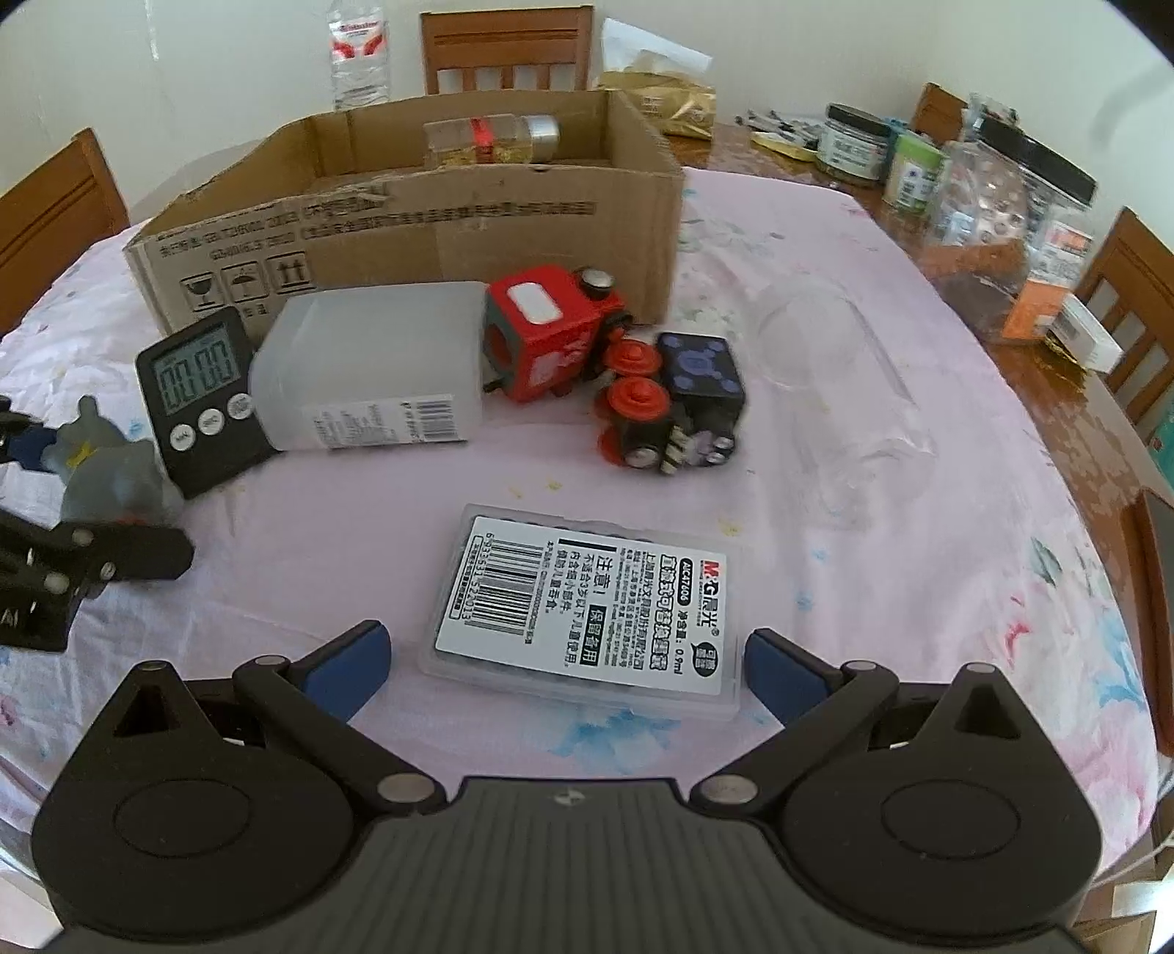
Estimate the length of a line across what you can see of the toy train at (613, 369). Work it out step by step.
Real size ≈ 9.3 cm
Edge pixels: (487, 298), (736, 439)
Size in pixels = √((736 - 487)² + (439 - 298)²) = 286 px
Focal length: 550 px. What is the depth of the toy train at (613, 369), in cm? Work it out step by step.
Depth = focal length × real size / size in pixels = 550 × 9.3 / 286 = 17.9 cm
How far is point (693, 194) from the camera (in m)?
0.352
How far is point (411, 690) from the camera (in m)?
0.140
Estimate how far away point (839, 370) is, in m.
0.164
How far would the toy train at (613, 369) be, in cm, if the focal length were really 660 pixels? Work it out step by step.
Depth = focal length × real size / size in pixels = 660 × 9.3 / 286 = 21.5 cm
